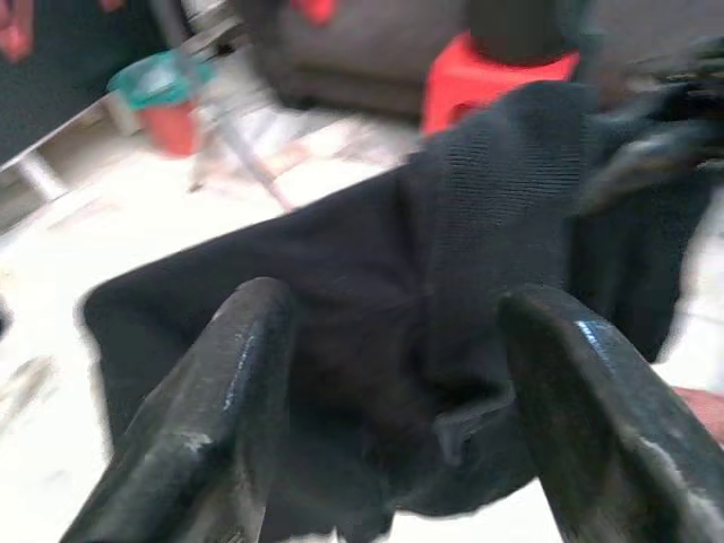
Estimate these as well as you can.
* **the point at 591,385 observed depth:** 63mm.
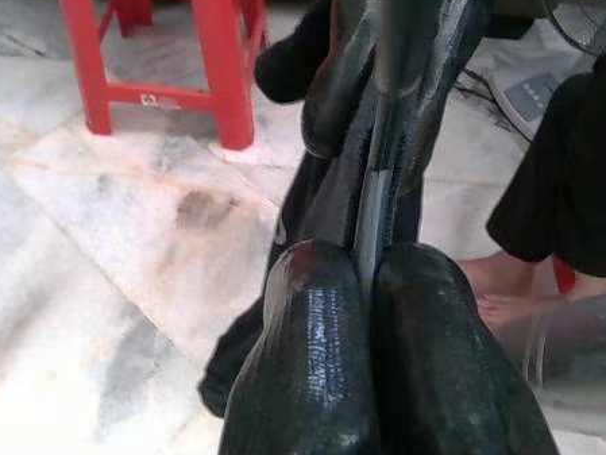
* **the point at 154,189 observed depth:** 1047mm.
